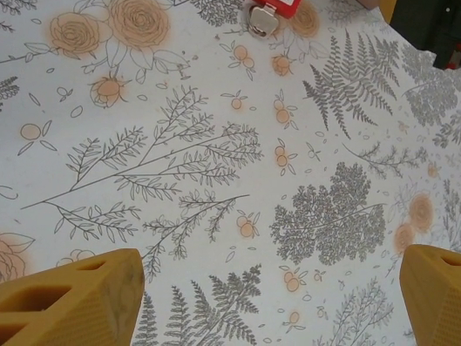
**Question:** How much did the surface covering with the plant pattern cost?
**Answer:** I can't tell its price.

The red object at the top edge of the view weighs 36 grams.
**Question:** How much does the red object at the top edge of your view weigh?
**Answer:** The red object weighs 36 grams.

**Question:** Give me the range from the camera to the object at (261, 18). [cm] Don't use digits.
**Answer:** twenty-eight centimetres

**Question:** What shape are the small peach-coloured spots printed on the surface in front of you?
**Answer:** Roughly round

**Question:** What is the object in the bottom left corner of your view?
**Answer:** It is one of your gripper's yellow fingers.

